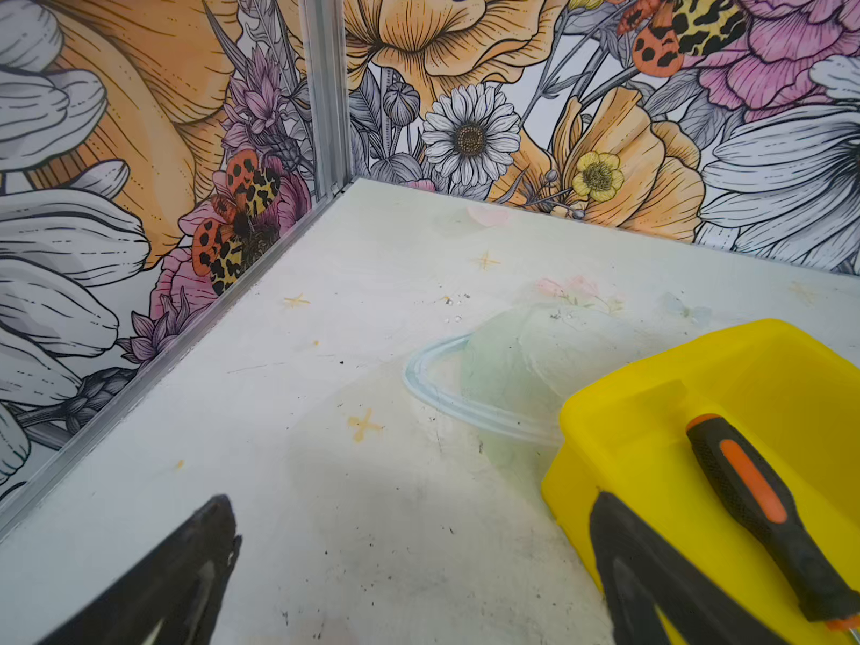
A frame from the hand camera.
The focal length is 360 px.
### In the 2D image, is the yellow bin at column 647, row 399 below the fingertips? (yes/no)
No.

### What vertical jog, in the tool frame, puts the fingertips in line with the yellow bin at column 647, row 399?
It's 44 mm down.

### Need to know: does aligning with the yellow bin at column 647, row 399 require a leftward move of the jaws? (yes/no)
No.

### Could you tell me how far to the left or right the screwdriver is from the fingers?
184 mm right, roughly.

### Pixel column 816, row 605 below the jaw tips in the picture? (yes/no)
Yes.

